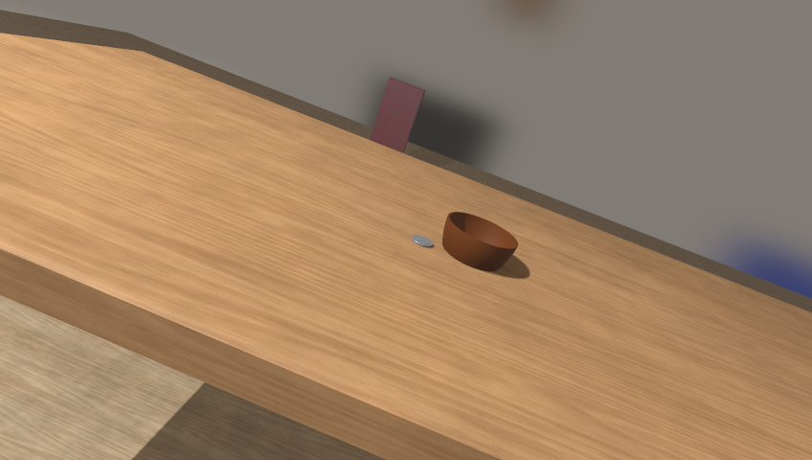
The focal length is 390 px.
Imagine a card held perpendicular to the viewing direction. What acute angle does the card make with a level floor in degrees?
69

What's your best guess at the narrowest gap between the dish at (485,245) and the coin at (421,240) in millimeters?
10

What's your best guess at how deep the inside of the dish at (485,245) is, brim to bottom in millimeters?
21

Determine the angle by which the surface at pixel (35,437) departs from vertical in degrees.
90

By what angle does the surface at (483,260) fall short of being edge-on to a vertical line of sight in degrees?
13

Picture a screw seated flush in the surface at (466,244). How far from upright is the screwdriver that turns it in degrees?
83

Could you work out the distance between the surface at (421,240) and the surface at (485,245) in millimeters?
56

